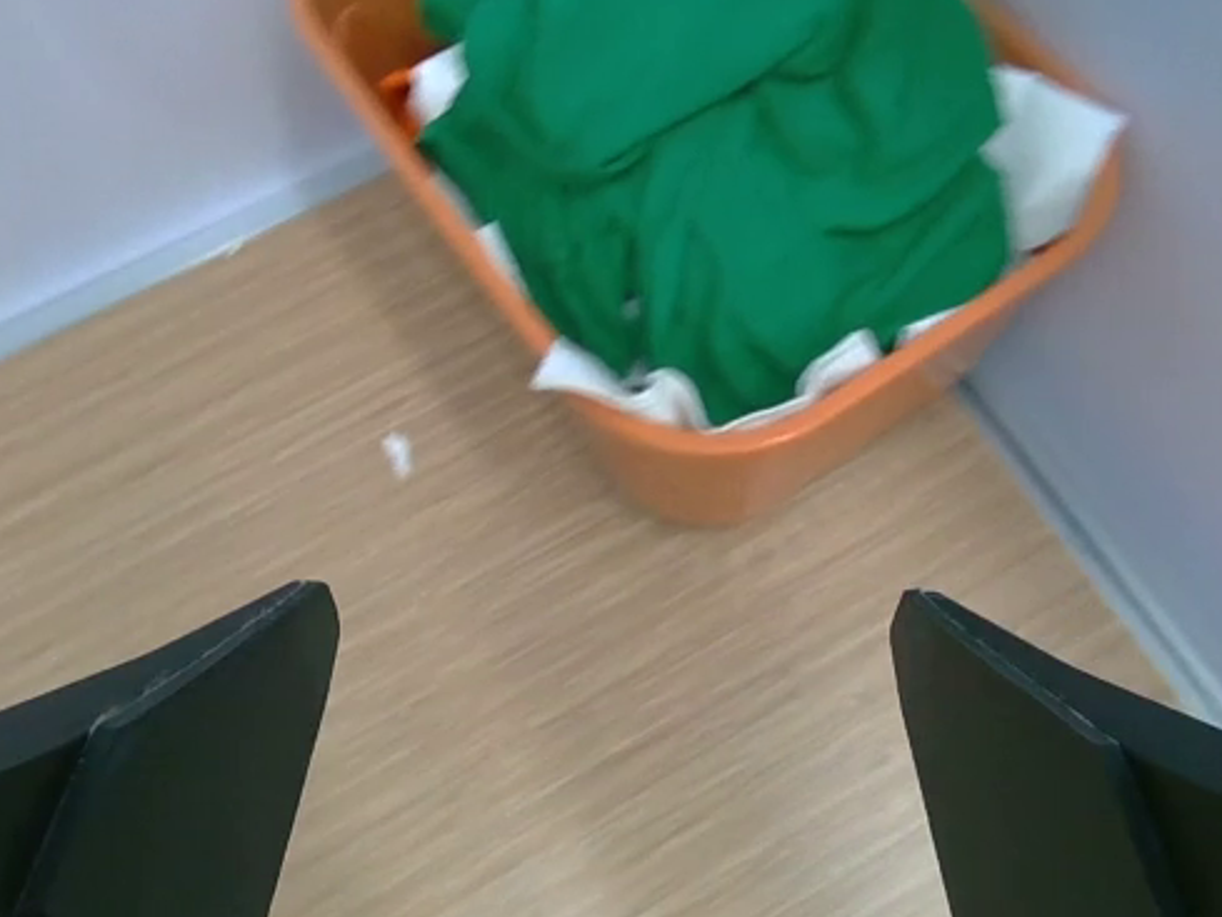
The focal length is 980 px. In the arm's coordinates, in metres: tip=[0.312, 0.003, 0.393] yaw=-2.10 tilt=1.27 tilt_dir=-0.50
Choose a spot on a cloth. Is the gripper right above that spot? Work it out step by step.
Cloth: pixel (723, 118)
Where the gripper would land: (673, 819)
Error right in the image: about 0.029 m
Error up in the image: about 0.264 m
Image right, in the arm's axes = (cos(yaw), sin(yaw)) = (cos(-2.10), sin(-2.10)) = (-0.505, -0.863)
Image up, in the arm's axes = (-sin(yaw), cos(yaw)) = (0.863, -0.505)
Move = error right * image right + error up * image up = 0.029 * (-0.505, -0.863) + 0.264 * (0.863, -0.505) = (0.213, -0.158) m
New position = tip + move = (0.312, 0.003) + (0.213, -0.158) = (0.525, -0.155) m
Length of the move = sqrt(0.213^2 + (-0.158)^2) = 0.265 m
Lined up (within 0.02 m)? 0.265 >= 0.02, so no
